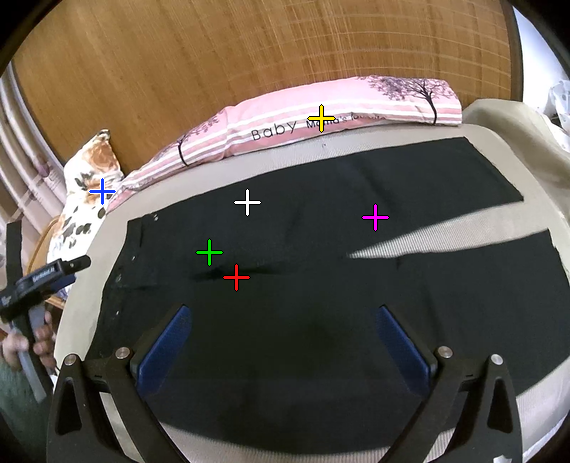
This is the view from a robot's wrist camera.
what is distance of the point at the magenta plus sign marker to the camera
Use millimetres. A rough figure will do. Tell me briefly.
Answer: The depth is 263 millimeters.
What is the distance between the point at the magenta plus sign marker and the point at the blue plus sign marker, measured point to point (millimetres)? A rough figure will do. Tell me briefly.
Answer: Looks like 894 millimeters.
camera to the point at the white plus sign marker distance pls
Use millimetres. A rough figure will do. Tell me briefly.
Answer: Roughly 349 millimeters from the viewpoint.
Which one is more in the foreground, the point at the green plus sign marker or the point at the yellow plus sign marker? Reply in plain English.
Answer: The point at the green plus sign marker, by the look of it.
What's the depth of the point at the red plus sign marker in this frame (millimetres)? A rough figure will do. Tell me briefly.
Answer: I'd say 262 millimeters.
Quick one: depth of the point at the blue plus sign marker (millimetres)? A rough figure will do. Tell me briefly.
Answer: It's 617 millimeters away.
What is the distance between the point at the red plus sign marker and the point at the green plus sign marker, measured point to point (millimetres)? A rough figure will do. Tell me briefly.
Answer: They're about 67 millimeters apart.
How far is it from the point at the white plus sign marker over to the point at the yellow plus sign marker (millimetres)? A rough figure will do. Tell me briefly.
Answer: Close to 220 millimeters.
